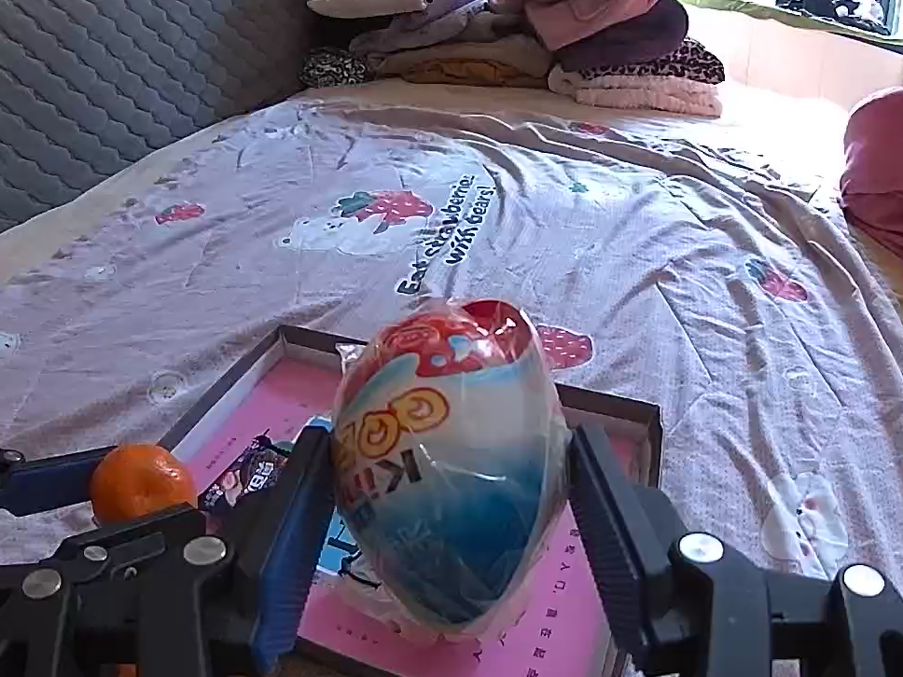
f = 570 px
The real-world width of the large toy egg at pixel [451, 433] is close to 4.2 centimetres.
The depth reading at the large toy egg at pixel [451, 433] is 9.4 centimetres.
